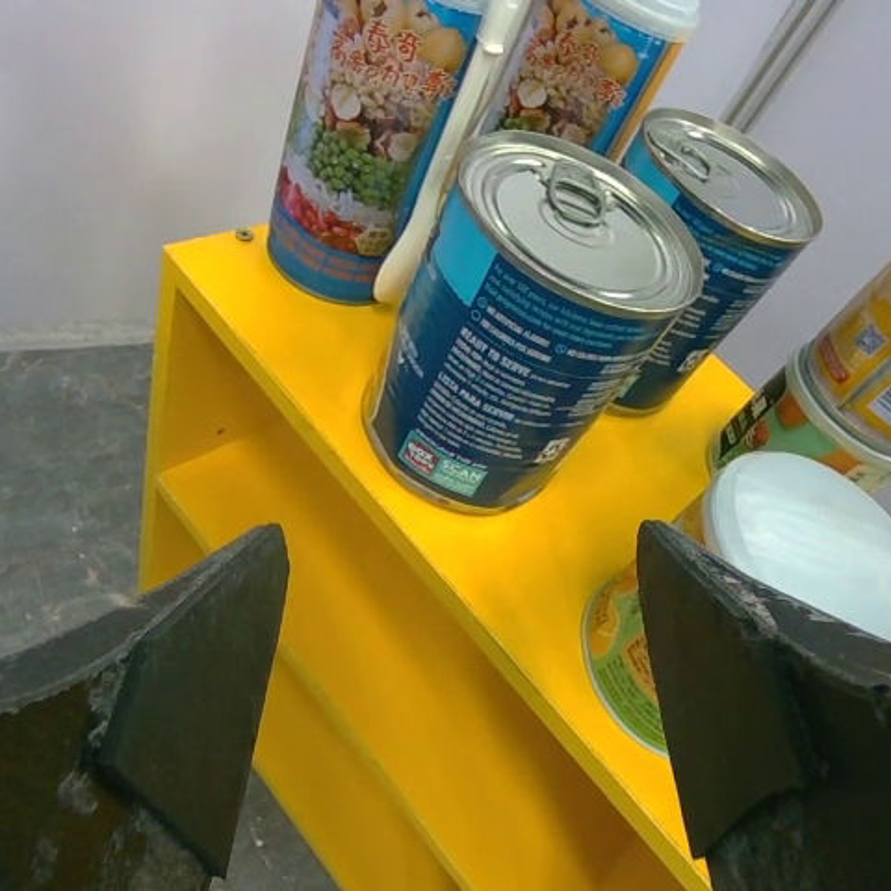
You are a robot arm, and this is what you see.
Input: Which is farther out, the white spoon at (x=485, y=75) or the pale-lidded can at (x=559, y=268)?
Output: The white spoon is the farther one.
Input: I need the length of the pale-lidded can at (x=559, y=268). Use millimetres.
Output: 135 millimetres or so.
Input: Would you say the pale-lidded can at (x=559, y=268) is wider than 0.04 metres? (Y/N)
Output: Y
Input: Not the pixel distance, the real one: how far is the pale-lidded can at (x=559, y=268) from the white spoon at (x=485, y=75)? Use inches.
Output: Best guess: 3.6 inches.
